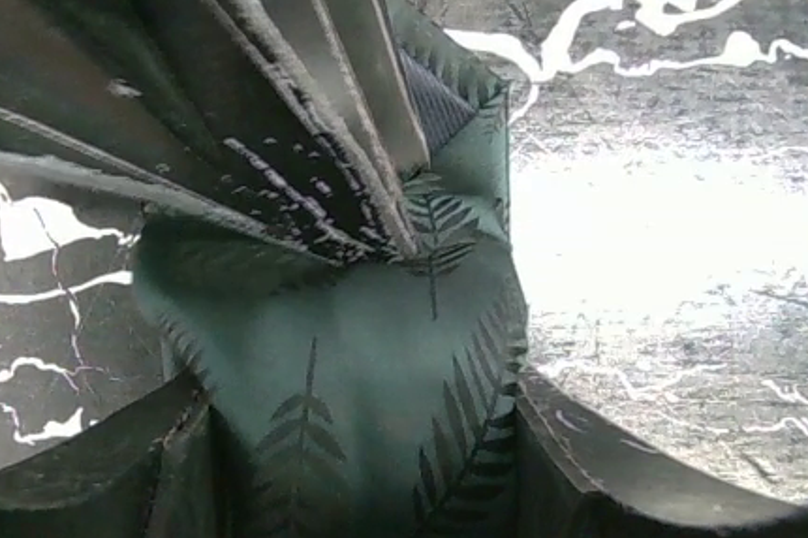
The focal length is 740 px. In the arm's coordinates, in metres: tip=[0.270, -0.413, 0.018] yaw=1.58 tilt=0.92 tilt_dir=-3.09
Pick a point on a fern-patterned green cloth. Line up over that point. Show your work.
Fern-patterned green cloth: at (357, 379)
Where the gripper would land: (374, 354)
Error right in the picture: about 0.000 m
Error up in the picture: about -0.001 m
Picture right, in the arm's axes = (cos(yaw), sin(yaw)) = (cos(1.58), sin(1.58)) = (-0.009, 1.000)
Picture up, in the arm's axes = (-sin(yaw), cos(yaw)) = (-1.000, -0.009)
Move = error right * picture right + error up * picture up = 0.000 * (-0.009, 1.000) + (-0.001) * (-1.000, -0.009) = (0.001, 0.000) m
New position = tip + move = (0.270, -0.413) + (0.001, 0.000) = (0.271, -0.413) m
Length of the move = sqrt(0.001^2 + 0.000^2) = 0.001 m
Lined up already (within 0.02 m)? 0.001 < 0.02, so yes
